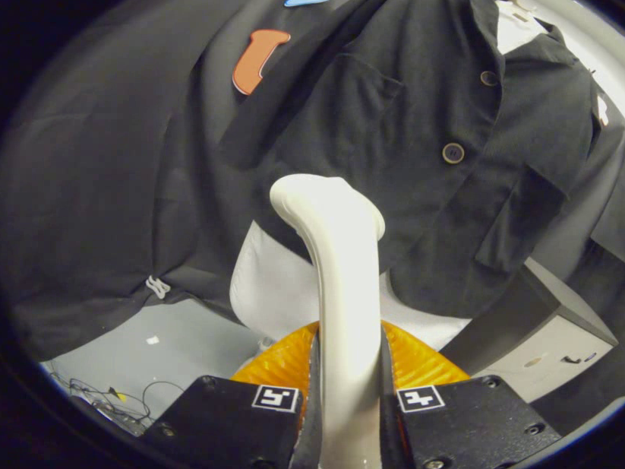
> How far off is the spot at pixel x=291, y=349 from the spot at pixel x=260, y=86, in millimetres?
250 millimetres
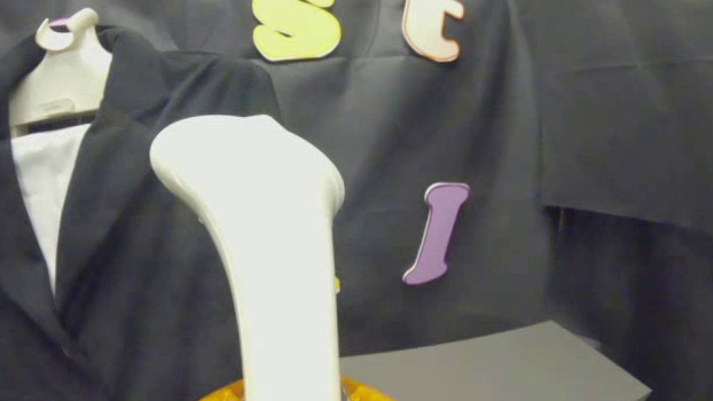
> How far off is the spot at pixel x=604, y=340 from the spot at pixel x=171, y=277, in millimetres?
1043 millimetres
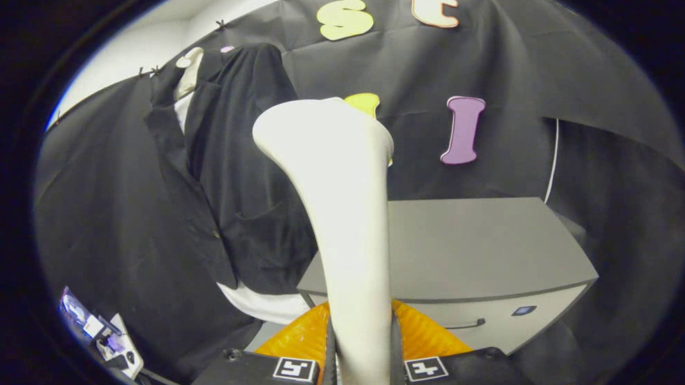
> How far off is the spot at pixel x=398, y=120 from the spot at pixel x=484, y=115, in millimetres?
339 millimetres
